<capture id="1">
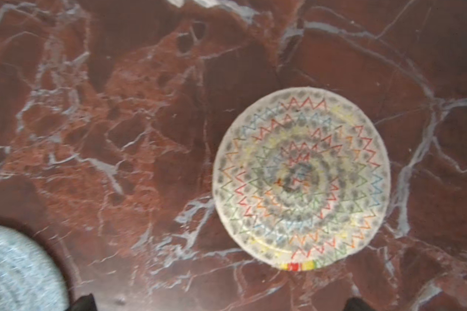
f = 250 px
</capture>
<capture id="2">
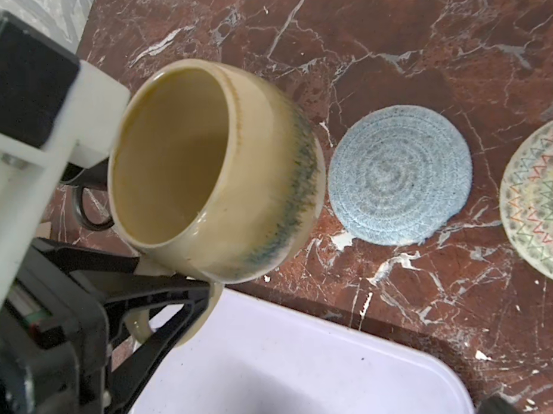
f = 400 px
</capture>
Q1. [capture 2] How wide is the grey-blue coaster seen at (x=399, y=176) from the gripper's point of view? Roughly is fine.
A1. 11 cm

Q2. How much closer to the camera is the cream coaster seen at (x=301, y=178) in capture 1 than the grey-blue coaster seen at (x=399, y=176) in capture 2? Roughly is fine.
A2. 15 cm

